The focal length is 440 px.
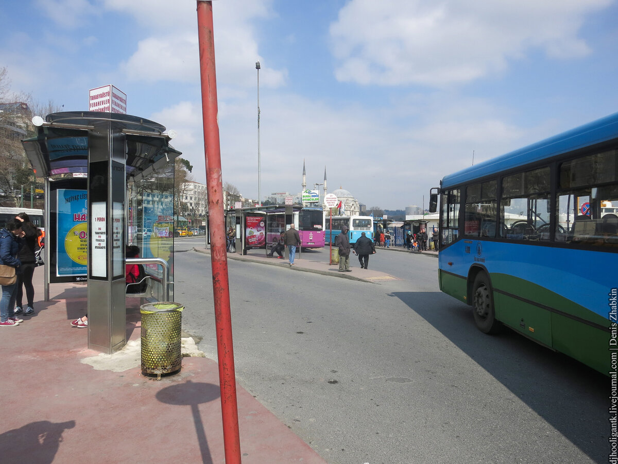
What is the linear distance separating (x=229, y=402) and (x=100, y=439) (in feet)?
6.63

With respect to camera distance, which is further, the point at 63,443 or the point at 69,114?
the point at 69,114

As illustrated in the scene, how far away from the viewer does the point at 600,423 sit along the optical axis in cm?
411

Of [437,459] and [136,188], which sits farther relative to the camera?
[136,188]

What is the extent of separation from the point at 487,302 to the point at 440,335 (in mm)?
950

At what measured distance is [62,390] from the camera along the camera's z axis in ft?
15.4

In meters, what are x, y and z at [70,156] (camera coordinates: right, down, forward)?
(-4.23, -1.34, 7.73)

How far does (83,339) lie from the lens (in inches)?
263

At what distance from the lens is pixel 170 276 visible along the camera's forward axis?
732 cm

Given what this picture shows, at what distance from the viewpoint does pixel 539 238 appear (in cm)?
557

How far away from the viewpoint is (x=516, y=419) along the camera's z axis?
165 inches

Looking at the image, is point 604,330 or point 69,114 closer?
point 604,330

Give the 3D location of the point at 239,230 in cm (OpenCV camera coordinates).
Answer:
(-423, -8, 2641)

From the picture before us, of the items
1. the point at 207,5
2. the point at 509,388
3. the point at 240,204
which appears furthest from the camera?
the point at 240,204

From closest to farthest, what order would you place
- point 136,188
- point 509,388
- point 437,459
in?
point 437,459 < point 509,388 < point 136,188

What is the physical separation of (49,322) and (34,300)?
9.55 ft

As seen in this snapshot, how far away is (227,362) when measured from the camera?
2342mm

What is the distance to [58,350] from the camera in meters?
6.10

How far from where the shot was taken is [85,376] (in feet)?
16.8

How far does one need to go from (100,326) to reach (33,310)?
139 inches

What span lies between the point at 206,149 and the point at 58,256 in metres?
7.70

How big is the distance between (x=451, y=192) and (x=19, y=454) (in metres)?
8.02

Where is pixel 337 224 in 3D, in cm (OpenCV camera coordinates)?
(237, -62, 3612)
